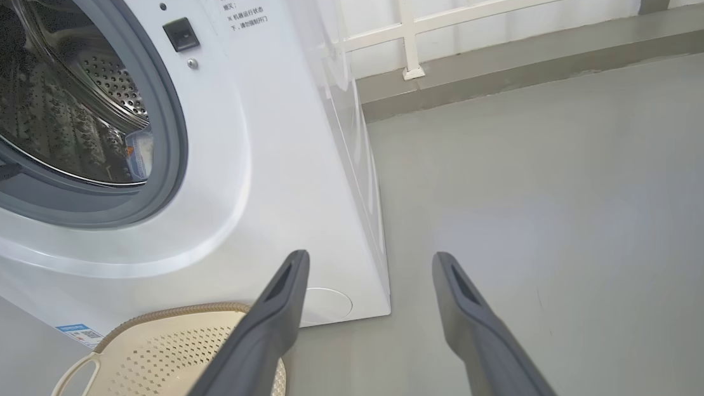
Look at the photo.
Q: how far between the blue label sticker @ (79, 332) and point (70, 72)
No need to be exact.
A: ~46 cm
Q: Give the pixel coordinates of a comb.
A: There isn't a comb in this view.
